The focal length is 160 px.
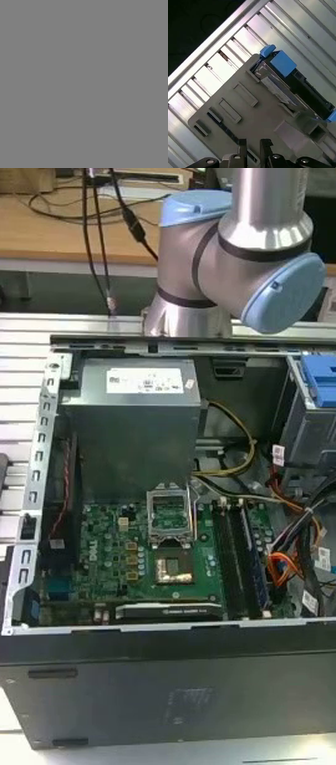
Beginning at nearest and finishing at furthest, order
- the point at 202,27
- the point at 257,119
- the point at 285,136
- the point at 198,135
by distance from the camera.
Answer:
the point at 285,136, the point at 198,135, the point at 257,119, the point at 202,27

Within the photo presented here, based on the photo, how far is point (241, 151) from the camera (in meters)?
0.12

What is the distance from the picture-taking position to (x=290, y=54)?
354 millimetres

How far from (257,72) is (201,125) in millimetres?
154

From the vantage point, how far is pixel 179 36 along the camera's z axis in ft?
3.78

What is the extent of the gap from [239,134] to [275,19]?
0.844 feet

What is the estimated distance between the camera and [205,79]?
13.39 inches

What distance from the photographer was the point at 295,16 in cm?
35.7

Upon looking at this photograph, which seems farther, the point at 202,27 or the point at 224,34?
the point at 202,27

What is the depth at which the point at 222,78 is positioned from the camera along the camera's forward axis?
343 mm

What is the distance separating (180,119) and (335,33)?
38.4 centimetres

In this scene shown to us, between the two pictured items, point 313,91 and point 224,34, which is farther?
point 224,34

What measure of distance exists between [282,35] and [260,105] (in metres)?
0.16

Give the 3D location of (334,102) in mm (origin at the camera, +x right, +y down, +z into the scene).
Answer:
(179, 40, 355)

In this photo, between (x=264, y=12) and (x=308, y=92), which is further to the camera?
(x=264, y=12)

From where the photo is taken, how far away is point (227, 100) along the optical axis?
1.088 feet

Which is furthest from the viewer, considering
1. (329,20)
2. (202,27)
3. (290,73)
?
(202,27)

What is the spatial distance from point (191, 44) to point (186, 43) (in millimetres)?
36

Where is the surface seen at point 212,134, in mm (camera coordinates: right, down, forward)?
(-82, 105, 329)

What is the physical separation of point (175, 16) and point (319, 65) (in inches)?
45.62

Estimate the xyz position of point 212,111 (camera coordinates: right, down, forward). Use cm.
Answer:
(-7.7, 5.5, 31.2)

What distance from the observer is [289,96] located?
8.73 inches

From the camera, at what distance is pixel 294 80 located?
193mm
